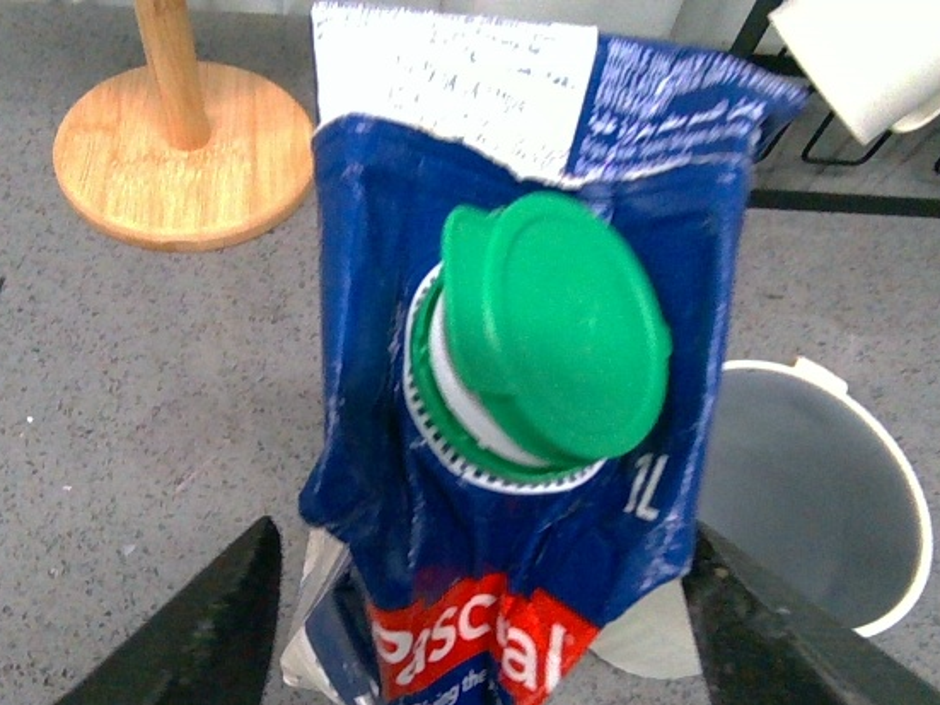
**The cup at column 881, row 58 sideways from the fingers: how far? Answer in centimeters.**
About 19.7 cm right, I think.

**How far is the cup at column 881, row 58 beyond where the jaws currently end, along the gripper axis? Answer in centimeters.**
25.9 cm more.

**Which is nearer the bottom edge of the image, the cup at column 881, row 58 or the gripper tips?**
The gripper tips are closer to the bottom edge than the cup at column 881, row 58.

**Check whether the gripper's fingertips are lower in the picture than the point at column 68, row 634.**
No.

